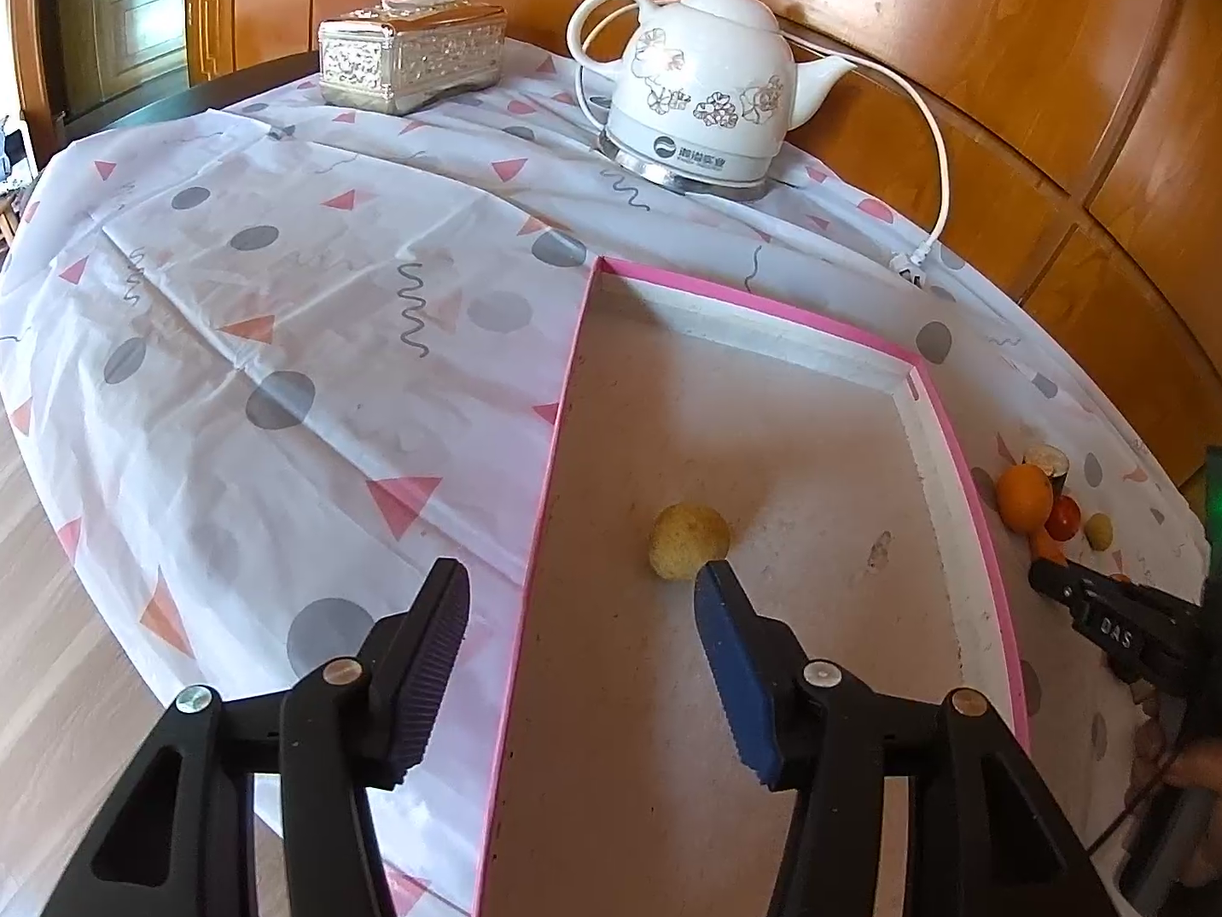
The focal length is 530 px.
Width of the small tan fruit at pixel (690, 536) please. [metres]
0.026 m.
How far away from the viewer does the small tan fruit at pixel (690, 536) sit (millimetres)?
157 mm.
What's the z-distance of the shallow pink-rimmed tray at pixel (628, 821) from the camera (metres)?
0.118 m.
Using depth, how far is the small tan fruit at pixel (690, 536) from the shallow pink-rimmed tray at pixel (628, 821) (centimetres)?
8.9 cm.
